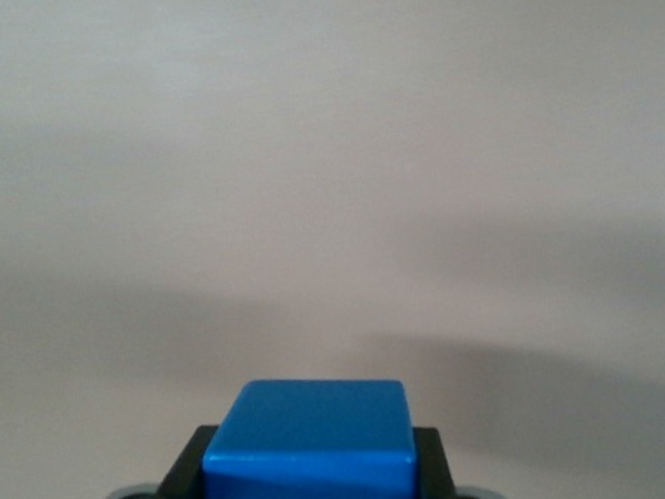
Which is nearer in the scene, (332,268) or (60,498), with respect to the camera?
(332,268)

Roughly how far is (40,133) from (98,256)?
69mm

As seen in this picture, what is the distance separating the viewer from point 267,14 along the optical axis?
270mm

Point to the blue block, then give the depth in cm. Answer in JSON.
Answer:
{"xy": [310, 495], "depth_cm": 12.5}

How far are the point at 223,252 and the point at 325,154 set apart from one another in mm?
73

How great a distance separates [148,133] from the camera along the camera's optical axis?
0.291 metres

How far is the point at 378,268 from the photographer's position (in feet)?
0.937

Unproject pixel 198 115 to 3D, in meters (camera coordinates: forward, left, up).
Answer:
(0.285, 0.065, 0.066)

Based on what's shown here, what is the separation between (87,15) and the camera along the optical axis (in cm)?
28.5

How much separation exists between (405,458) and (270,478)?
30 mm

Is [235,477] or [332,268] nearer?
[235,477]

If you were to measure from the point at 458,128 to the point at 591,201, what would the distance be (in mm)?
70

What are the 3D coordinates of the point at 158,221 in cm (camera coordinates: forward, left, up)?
(30.0, 8.9, 1.5)

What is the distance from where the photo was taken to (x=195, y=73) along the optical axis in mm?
281

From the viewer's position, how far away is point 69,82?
0.961 feet

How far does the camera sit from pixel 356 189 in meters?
0.279

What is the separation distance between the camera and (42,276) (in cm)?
31.7

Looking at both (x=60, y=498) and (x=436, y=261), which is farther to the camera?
(x=60, y=498)
